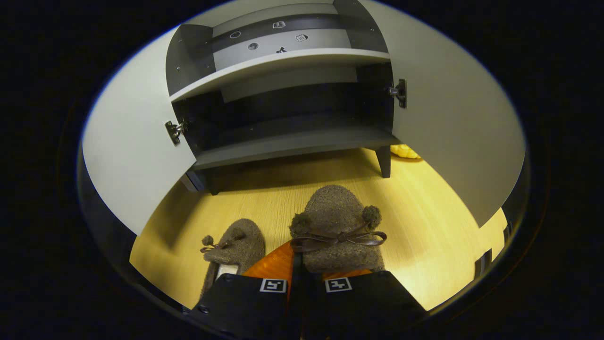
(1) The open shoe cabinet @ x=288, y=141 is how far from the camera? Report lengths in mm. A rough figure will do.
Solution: approximately 303 mm
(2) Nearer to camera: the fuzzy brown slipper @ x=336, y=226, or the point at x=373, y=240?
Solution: the point at x=373, y=240
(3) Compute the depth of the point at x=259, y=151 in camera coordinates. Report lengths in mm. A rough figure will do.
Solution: approximately 284 mm
